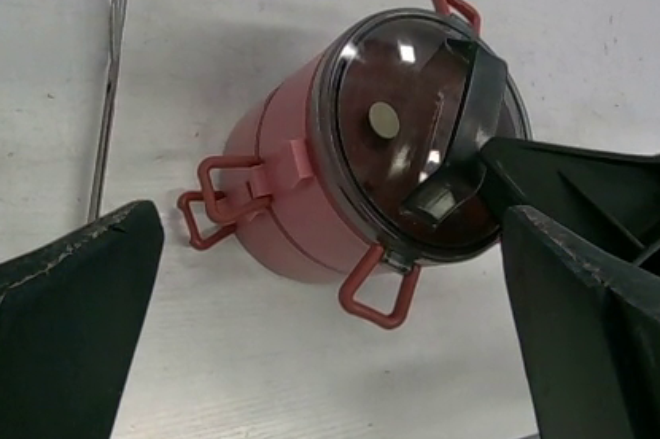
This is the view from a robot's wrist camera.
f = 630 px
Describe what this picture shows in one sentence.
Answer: Dark gripper fingers reach around a reddish-pink round container with a dark see-through lid and red loop-shaped clasps, on a pale surface with a thin metal rod-like object at the left.
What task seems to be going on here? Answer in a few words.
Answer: Grasping or moving a lidded container
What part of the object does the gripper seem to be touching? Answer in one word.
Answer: Handle
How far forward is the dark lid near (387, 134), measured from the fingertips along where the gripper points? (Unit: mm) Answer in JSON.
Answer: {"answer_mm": 137}
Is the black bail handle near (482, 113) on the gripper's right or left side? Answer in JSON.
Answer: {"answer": "right"}
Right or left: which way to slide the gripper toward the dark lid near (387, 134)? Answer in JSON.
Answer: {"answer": "right"}
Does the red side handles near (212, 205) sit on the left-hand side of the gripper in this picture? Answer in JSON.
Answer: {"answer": true}
